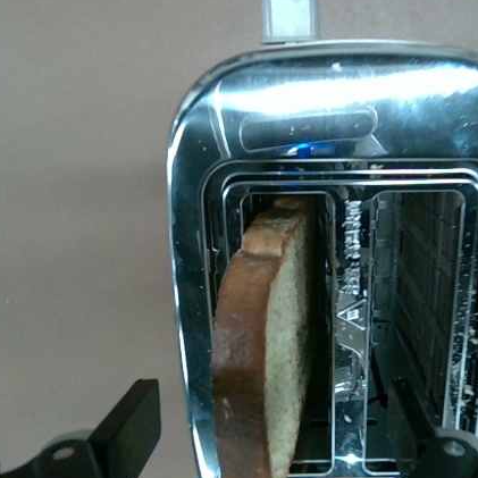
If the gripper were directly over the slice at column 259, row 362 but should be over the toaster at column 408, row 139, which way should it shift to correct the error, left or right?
right
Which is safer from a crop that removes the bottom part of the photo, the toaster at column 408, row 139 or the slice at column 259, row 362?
the toaster
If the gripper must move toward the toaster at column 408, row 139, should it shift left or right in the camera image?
right
